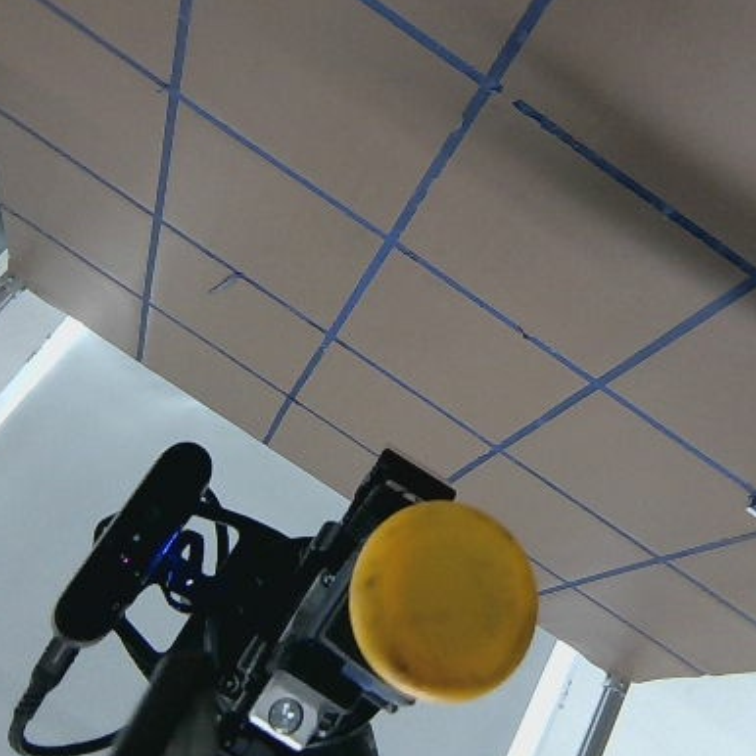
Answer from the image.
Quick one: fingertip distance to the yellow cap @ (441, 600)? About 0.6 in.
